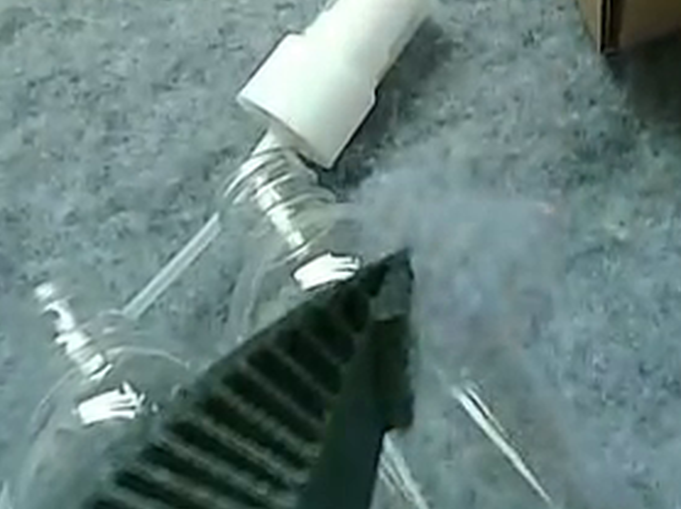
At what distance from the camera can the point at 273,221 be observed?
222mm

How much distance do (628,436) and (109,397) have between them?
9.7cm

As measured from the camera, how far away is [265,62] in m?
0.232

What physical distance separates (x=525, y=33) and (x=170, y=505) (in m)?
0.151

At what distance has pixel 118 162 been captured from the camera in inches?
9.15

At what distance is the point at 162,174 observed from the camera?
0.754 ft

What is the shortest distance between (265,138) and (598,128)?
2.59 inches

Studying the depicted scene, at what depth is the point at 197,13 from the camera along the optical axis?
0.239 m

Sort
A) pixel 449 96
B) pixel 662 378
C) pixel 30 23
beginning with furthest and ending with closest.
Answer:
pixel 30 23 → pixel 449 96 → pixel 662 378

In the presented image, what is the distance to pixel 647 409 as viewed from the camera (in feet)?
0.652

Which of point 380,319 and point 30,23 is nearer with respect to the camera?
point 380,319

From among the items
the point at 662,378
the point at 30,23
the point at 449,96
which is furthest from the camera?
the point at 30,23

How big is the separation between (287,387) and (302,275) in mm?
101

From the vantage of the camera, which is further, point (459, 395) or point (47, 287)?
point (47, 287)

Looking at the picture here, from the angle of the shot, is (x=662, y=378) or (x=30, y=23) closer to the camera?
(x=662, y=378)

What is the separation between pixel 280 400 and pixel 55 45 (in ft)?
0.510

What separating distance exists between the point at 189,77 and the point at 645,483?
0.122 meters

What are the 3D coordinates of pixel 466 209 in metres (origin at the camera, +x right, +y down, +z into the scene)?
(0.025, -0.009, 0.215)

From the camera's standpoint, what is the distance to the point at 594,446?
199 mm

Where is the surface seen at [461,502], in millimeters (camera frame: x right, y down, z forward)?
(22, 44, 201)

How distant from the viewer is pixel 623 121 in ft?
0.700

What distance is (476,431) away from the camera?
0.204m

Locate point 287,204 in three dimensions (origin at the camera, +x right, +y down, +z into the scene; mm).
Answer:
(-10, -10, 222)
